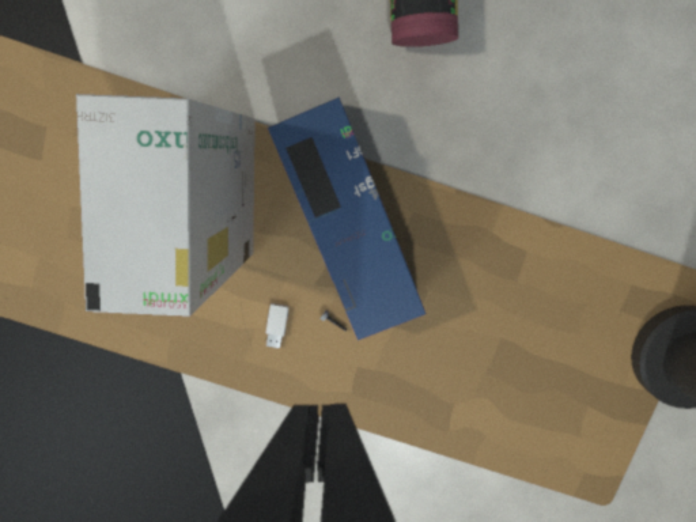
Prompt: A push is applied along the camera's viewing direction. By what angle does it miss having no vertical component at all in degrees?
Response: 79

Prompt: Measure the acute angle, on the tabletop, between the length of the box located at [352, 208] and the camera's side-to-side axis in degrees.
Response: 68

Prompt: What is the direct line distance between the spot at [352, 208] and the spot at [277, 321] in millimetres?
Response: 140

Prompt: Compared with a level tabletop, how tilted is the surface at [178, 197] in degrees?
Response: 0

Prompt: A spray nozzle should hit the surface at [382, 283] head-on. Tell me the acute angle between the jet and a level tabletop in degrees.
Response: 90

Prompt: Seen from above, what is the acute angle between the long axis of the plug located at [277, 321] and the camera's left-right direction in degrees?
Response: 80

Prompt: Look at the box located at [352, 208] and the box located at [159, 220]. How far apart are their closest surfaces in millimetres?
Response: 21

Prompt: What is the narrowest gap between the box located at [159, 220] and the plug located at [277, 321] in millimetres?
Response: 46

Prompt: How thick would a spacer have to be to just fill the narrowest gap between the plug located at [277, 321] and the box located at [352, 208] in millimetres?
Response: 53

